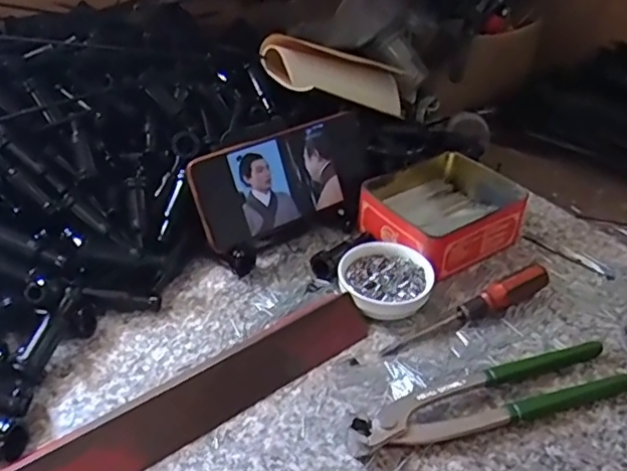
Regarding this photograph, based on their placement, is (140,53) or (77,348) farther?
(140,53)

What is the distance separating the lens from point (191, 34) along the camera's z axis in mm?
670

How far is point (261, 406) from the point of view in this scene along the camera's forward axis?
1.259ft

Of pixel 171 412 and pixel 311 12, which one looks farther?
pixel 311 12

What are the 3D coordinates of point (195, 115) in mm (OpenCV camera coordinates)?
(-115, -117, 568)

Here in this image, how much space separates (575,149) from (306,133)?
0.373 m

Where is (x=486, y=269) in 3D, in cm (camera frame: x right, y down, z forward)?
(15.1, 2.9, 50.7)

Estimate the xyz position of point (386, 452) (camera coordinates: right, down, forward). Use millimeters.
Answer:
(45, 133, 357)

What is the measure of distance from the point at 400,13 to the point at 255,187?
0.400m

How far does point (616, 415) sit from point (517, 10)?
64.8 centimetres

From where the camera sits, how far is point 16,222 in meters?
0.438

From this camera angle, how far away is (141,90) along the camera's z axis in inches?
20.53

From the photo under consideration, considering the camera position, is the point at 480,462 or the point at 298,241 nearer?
the point at 480,462

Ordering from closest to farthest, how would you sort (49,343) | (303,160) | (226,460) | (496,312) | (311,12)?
(226,460)
(49,343)
(496,312)
(303,160)
(311,12)

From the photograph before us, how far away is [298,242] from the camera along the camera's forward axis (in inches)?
20.85

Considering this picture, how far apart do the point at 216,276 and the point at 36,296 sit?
0.142 m

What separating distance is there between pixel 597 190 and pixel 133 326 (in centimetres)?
52.1

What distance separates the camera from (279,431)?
368 millimetres

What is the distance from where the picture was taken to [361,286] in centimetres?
45.7

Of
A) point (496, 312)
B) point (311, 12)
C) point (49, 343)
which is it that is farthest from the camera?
point (311, 12)

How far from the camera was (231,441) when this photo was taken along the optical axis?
0.362 meters

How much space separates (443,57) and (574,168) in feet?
0.699

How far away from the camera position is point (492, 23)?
30.31 inches
